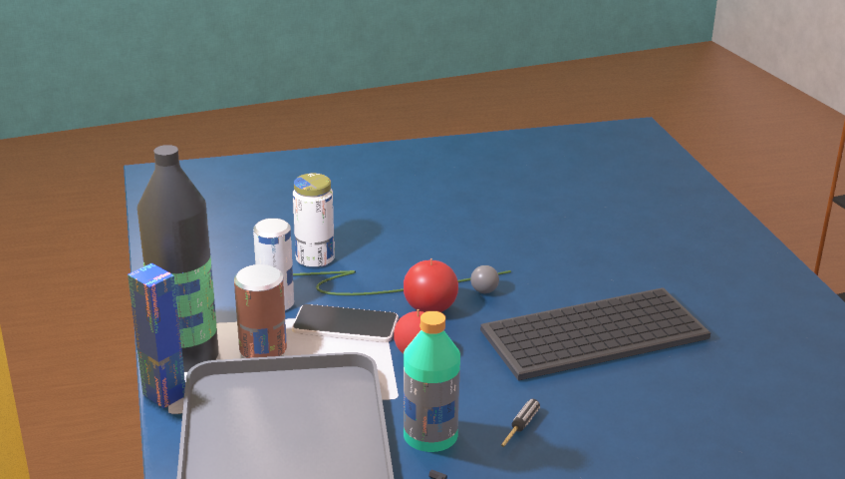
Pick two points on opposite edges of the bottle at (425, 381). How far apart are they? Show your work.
Real span ≈ 6.6 cm
Edges: (404, 381), (458, 381)
Apparent span = 458 - 404 = 54 px
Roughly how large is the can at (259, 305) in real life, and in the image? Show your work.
Real span ≈ 12.6 cm
Edges: (257, 264), (262, 356)
Apparent span = √((262 - 257)² + (356 - 264)²) = 92 px
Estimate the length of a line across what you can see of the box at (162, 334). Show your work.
Real span ≈ 5.8 cm
Edges: (135, 338), (180, 332)
Apparent span = √((180 - 135)² + (338 - 332)²) = 45 px
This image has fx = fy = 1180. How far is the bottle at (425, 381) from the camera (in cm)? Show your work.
Depth = focal length × real span / apparent span = 1180 × 6.6 / 54 = 144.2 cm
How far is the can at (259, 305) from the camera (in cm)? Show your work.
Depth = focal length × real span / apparent span = 1180 × 12.6 / 92 = 161.6 cm
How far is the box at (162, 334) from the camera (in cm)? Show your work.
Depth = focal length × real span / apparent span = 1180 × 5.8 / 45 = 152.1 cm
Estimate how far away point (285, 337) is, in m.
1.639
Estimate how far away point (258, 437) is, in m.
1.483
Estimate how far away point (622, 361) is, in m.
1.642
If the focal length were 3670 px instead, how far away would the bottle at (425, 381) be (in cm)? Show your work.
Depth = focal length × real span / apparent span = 3670 × 6.6 / 54 = 448.6 cm
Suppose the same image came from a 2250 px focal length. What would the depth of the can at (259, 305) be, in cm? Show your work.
Depth = focal length × real span / apparent span = 2250 × 12.6 / 92 = 308.2 cm
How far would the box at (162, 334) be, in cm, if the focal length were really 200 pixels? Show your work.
Depth = focal length × real span / apparent span = 200 × 5.8 / 45 = 25.8 cm
